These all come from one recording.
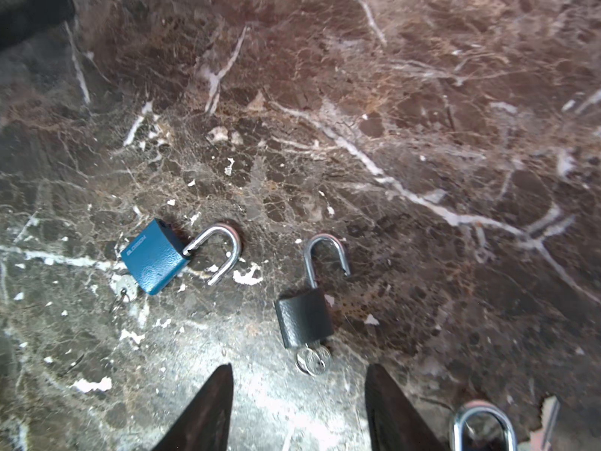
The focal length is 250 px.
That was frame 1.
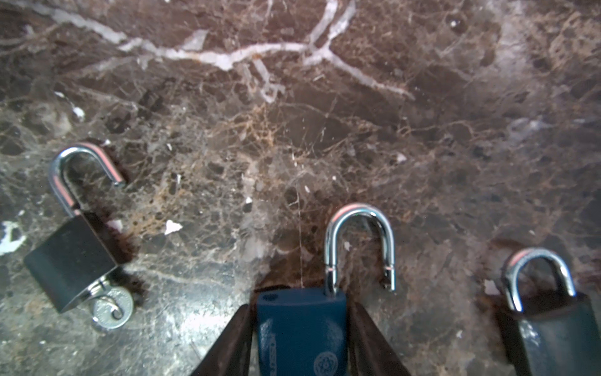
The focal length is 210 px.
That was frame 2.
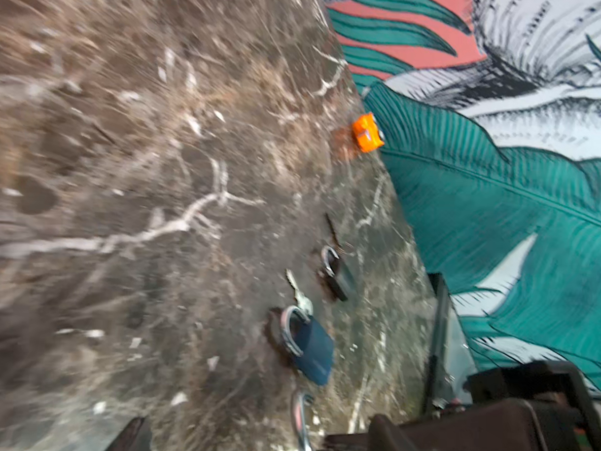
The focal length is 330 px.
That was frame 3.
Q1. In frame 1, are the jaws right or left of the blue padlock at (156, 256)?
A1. right

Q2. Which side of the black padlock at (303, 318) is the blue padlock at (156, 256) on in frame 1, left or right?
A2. left

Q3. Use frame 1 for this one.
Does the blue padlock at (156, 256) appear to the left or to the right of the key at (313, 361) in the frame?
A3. left

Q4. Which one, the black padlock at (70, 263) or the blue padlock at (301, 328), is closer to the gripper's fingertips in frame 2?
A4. the blue padlock

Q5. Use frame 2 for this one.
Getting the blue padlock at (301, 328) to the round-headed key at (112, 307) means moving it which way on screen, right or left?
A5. left

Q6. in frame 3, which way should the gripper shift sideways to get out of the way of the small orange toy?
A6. left

